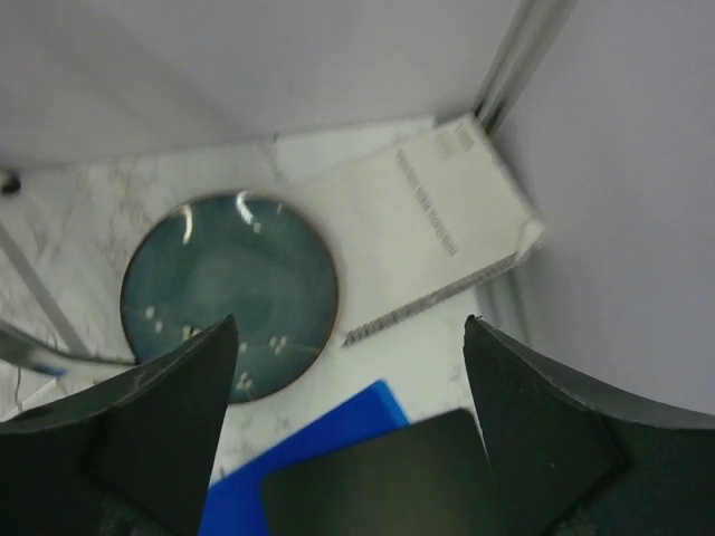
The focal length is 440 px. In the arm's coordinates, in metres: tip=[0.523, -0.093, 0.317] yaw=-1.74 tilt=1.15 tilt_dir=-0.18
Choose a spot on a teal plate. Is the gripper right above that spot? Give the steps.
Teal plate: at (229, 290)
Where the gripper would land: (345, 375)
Offset right in the image ≈ -0.119 m
Offset up in the image ≈ 0.085 m
Image right, in the arm's axes = (cos(yaw), sin(yaw)) = (cos(-1.74), sin(-1.74)) = (-0.168, -0.986)
Image up, in the arm's axes = (-sin(yaw), cos(yaw)) = (0.986, -0.168)
Move = offset right * image right + offset up * image up = -0.119 * (-0.168, -0.986) + 0.085 * (0.986, -0.168) = (0.104, 0.103) m
Goal = tip + move = (0.523, -0.093) + (0.104, 0.103) = (0.627, 0.010) m
Distance to move = sqrt(0.104^2 + 0.103^2) = 0.146 m
Lined up (within 0.02 m)? 0.146 >= 0.02, so no
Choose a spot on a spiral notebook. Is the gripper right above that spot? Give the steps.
Spiral notebook: at (425, 223)
Where the gripper would land: (345, 375)
Offset right in the image ≈ 0.085 m
Offset up in the image ≈ 0.157 m
Image right, in the arm's axes = (cos(yaw), sin(yaw)) = (cos(-1.74), sin(-1.74)) = (-0.168, -0.986)
Image up, in the arm's axes = (-sin(yaw), cos(yaw)) = (0.986, -0.168)
Move = offset right * image right + offset up * image up = 0.085 * (-0.168, -0.986) + 0.157 * (0.986, -0.168) = (0.141, -0.110) m
Goal = tip + move = (0.523, -0.093) + (0.141, -0.110) = (0.664, -0.203) m
Distance to move = sqrt(0.141^2 + (-0.110)^2) = 0.179 m
Lined up (within 0.02 m)? 0.179 >= 0.02, so no
